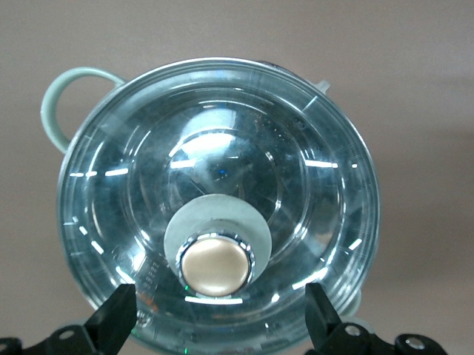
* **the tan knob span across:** 3.7 cm
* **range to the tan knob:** 16.4 cm
